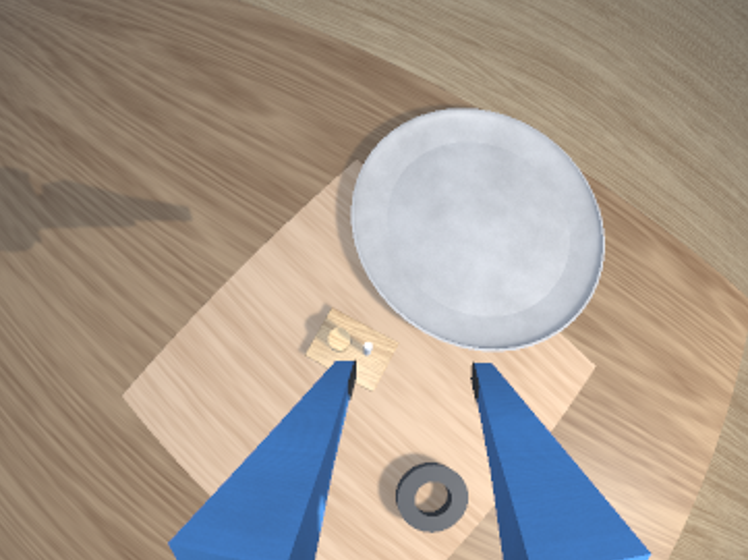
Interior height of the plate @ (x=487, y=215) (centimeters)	1.6cm
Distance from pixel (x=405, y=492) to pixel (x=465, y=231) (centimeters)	25.3cm
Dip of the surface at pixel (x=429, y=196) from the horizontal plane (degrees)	0 deg
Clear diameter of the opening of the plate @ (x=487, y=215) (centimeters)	26.1cm
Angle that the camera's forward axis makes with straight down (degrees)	16 deg
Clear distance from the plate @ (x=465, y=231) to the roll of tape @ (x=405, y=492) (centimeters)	10.5cm
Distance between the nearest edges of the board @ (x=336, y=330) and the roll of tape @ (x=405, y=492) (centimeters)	7.7cm
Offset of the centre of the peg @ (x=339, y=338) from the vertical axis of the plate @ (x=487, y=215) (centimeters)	18.6cm
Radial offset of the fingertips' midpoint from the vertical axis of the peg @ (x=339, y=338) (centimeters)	5.6cm
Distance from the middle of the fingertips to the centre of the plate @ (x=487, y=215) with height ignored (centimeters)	19.1cm
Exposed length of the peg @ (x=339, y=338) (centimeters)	1.7cm
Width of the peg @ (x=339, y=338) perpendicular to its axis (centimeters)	1.9cm
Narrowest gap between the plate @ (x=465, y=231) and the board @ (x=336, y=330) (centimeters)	2.1cm
